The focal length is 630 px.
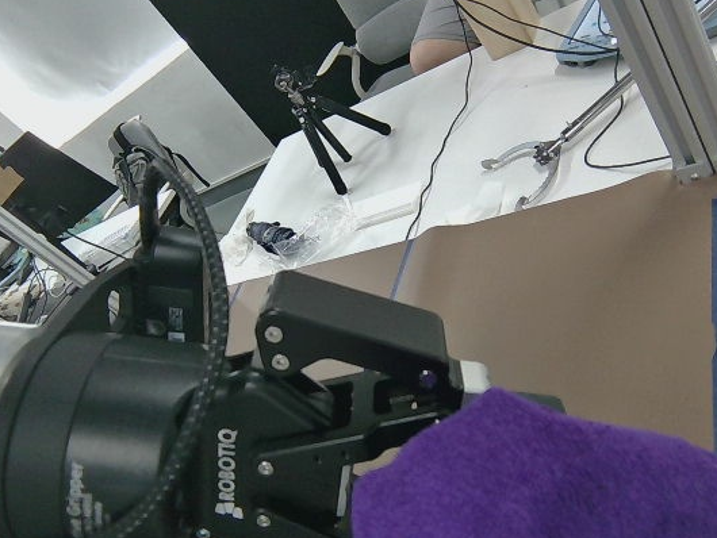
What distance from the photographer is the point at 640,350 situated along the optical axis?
0.566 meters

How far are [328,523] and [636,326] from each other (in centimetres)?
46.4

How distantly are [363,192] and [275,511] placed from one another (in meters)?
1.135

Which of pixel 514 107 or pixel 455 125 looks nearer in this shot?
pixel 514 107

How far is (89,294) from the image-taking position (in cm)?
22.8

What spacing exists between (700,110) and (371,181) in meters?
0.798

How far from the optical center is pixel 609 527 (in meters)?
0.153

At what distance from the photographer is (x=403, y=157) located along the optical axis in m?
1.299

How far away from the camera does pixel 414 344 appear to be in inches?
7.72

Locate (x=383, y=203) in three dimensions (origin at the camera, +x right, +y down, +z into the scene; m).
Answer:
(0.049, -0.128, 1.225)

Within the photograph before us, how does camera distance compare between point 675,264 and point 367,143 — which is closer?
point 675,264

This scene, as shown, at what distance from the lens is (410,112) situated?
1.409 meters

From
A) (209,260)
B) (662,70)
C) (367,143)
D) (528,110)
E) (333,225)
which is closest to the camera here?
(209,260)

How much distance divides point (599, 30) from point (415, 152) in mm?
396

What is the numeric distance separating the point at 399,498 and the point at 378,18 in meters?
2.426

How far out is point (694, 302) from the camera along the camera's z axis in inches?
22.16

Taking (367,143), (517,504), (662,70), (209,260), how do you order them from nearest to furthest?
(517,504), (209,260), (662,70), (367,143)

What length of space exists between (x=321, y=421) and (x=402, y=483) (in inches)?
1.86

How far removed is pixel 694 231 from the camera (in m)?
0.611

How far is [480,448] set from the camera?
0.160 meters

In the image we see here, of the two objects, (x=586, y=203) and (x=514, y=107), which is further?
(x=514, y=107)

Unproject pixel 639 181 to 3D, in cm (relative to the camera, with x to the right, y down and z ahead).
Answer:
(31.0, -9.6, 69.4)

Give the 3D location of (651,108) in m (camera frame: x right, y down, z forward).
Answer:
(0.278, -0.152, 0.597)
